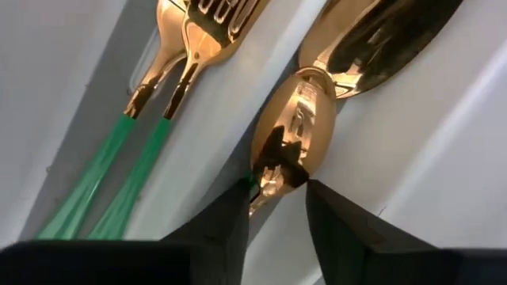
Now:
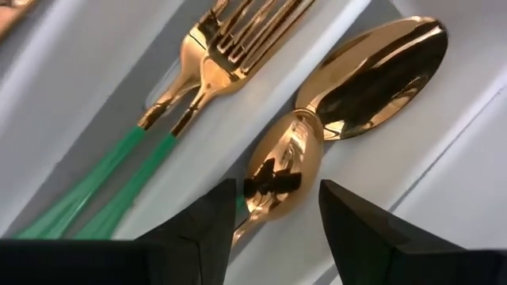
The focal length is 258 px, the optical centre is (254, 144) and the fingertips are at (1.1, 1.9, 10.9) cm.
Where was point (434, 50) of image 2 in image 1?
out of view
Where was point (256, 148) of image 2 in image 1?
[261, 119]
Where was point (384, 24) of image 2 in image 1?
out of view
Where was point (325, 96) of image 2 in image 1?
[336, 47]
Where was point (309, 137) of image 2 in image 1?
[319, 97]
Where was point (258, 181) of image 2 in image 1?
[266, 154]
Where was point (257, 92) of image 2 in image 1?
[253, 55]
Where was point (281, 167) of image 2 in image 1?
[291, 134]
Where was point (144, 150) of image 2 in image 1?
[139, 139]
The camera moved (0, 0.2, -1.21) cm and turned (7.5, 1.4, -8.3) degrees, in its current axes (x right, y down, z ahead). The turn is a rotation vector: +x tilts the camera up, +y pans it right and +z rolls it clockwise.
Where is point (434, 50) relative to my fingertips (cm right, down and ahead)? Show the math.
Same point in image 1: out of view, so can't triangulate
Depth by eye: about 9.6 cm
Right of the camera = (x - centre x) * depth / focal length = (434 - 254) * 9.6 / 258 = 6.7 cm
Down from the camera = (y - centre y) * depth / focal length = (50 - 144) * 9.6 / 258 = -3.5 cm
Offset = (right, down, depth) - fingertips = (6.7, -3.5, 9.6) - (1.1, 1.9, 10.9) = (5.6, -5.4, -1.3) cm
Between the fingers? no
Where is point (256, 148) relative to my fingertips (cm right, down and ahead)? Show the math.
Same point in image 1: (261, 119)
Lens distortion: small
Corrected for the turn = (261, 119) rotated by (-7.5, -1.4, 8.3) degrees = (256, 154)
Shift in y = 154 - 148 = 6 px, too small to triangulate
Depth by eye: about 11.2 cm
Right of the camera = (x - centre x) * depth / focal length = (256 - 254) * 11.2 / 258 = 0.1 cm
Down from the camera = (y - centre y) * depth / focal length = (148 - 144) * 11.2 / 258 = 0.2 cm
Offset = (right, down, depth) - fingertips = (0.1, 0.2, 11.2) - (1.1, 1.9, 10.9) = (-1.0, -1.7, 0.3) cm
Between the fingers? maybe
